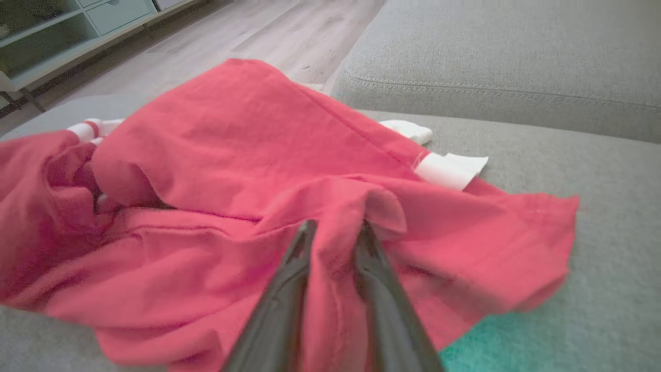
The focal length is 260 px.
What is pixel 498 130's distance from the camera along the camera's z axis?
193 millimetres

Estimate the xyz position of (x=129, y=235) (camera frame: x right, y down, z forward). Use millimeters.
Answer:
(-100, 14, 124)

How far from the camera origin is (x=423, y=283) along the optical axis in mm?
103

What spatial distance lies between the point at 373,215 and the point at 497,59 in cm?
33.9

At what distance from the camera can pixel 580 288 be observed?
103mm

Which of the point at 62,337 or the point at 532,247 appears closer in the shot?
the point at 532,247

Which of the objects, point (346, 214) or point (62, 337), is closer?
point (346, 214)

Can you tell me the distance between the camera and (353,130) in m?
0.14

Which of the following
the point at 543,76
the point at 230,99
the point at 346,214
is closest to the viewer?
the point at 346,214

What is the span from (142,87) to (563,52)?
1694 millimetres

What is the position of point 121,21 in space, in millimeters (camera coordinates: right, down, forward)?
(-1321, -1170, 1520)

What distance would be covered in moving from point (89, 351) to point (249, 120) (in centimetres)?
13.3

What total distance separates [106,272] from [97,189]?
0.139ft

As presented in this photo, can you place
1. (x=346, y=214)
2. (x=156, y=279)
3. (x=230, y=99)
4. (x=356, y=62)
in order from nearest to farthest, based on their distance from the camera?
1. (x=346, y=214)
2. (x=156, y=279)
3. (x=230, y=99)
4. (x=356, y=62)

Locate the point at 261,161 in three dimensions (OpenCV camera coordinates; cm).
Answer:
(-3.5, -2.2, 12.7)

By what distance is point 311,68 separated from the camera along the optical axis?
1.17 metres

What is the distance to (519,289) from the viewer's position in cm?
8.5

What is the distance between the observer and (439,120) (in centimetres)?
21.5

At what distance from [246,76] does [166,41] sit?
7.487 feet

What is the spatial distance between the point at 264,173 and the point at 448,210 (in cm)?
8.5

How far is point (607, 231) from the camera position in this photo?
11.9cm

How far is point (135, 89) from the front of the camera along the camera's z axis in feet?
4.27

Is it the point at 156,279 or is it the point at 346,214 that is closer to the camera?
the point at 346,214
